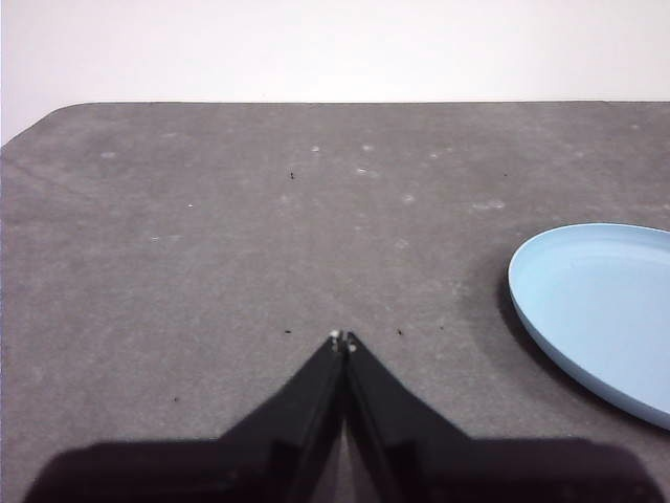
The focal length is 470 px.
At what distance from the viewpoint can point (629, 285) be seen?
35.3cm

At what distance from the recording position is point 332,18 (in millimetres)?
691

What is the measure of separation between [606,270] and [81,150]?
56.2cm

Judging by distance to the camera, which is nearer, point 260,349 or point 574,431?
point 574,431

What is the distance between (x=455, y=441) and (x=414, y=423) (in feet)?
0.084

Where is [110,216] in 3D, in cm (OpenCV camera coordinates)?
(-21.0, -3.3, 43.1)

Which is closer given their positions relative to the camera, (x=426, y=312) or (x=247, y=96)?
(x=426, y=312)

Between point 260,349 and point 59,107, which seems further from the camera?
point 59,107

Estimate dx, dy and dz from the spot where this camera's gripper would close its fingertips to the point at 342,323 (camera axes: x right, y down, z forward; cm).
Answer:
(0.0, 2.1, 18.5)

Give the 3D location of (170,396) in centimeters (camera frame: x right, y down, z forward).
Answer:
(-9.6, 8.0, 26.5)

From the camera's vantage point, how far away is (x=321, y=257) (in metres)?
0.385

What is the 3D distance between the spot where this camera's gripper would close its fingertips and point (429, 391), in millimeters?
158

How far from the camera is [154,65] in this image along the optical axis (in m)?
0.705

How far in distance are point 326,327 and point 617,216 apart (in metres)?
0.318

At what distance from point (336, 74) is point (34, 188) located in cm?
44.6

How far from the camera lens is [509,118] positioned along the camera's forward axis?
2.298ft

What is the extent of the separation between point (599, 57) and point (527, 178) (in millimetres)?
375

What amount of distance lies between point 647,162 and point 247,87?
1.819 ft

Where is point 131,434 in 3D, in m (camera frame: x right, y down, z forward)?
(-0.108, 0.093, 0.244)

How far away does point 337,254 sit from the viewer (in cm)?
38.8

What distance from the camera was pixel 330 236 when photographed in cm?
41.2

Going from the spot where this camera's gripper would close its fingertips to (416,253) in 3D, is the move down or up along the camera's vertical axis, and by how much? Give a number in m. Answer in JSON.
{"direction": "up", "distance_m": 0.026}

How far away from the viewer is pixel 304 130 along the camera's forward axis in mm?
643

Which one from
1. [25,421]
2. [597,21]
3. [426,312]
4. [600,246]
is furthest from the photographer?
[597,21]

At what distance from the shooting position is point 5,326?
1.010 feet

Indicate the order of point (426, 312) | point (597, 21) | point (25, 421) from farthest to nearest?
1. point (597, 21)
2. point (426, 312)
3. point (25, 421)

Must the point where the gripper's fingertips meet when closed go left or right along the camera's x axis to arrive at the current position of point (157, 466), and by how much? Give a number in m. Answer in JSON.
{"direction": "left", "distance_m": 0.021}
